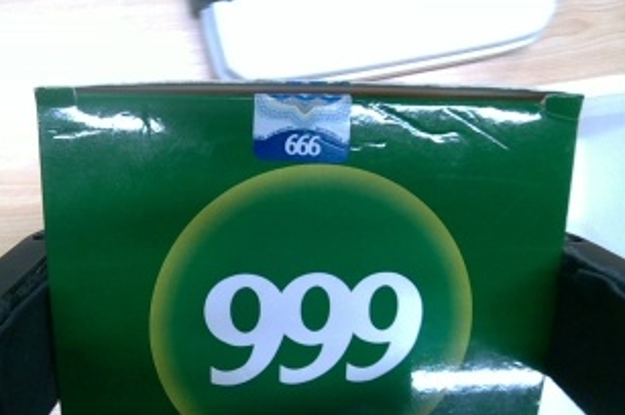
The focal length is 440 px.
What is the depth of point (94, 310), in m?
0.07
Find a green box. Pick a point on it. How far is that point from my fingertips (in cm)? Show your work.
Where the fingertips would meet: at (288, 263), depth ≈ 11.4 cm
Green box: at (306, 230), depth ≈ 7.2 cm
Ahead = object depth − fingertip depth = 7.2 − 11.4 = -4.2 cm
Right of the fingertips ≈ -0.1 cm
Down from the fingertips ≈ -0.8 cm
Total distance = √(ahead² + right² + down²) = √((-4.2)² + (-0.1)² + (-0.8)²) = 4.3 cm
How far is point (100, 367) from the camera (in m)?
0.07
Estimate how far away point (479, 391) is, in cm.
7.9
